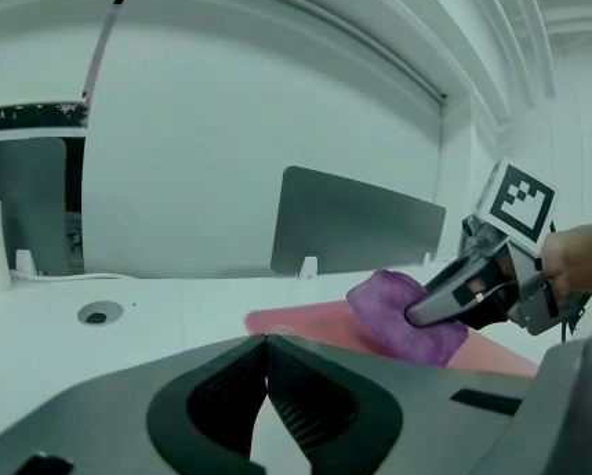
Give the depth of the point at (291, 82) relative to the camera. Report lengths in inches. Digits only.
25.0
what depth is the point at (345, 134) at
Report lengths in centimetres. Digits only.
79.4
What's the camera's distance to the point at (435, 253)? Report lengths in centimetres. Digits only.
85.0
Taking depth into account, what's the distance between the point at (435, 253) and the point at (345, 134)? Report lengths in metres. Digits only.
0.630
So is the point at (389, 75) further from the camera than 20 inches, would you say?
yes
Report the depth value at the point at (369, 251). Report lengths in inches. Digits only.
23.4
